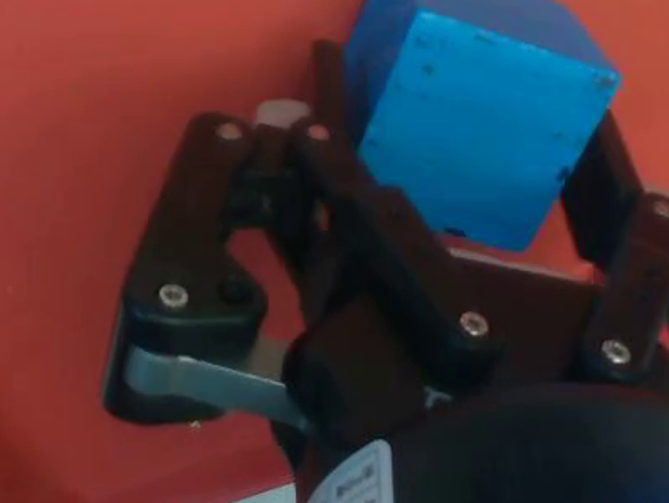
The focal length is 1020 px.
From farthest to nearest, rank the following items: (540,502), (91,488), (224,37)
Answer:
(91,488), (224,37), (540,502)

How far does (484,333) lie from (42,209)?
173 millimetres

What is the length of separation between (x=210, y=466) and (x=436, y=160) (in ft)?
0.536

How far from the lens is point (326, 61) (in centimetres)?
23.6

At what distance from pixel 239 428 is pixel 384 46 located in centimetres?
15.8

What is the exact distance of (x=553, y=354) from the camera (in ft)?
0.499

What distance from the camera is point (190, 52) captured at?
26.1 cm

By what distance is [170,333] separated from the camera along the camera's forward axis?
0.149 meters

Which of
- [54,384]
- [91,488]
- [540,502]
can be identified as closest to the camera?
[540,502]

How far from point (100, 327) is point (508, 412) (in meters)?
0.204

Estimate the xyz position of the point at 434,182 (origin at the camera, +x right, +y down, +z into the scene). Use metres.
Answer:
(0.022, -0.015, 0.221)

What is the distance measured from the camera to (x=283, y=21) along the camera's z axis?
0.259 m

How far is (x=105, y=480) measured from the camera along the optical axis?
34.2cm

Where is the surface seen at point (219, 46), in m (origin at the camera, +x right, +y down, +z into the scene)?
(-0.029, -0.052, 0.261)

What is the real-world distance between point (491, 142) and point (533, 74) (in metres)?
0.017

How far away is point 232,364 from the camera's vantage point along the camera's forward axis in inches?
6.06

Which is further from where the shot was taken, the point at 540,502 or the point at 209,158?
the point at 209,158

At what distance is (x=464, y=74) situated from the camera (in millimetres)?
208

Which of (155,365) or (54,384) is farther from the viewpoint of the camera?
(54,384)

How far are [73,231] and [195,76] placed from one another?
5.9 centimetres

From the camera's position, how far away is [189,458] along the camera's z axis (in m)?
0.339

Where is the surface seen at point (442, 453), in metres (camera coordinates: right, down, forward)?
(0.013, 0.024, 0.123)

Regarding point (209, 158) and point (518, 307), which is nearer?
point (518, 307)
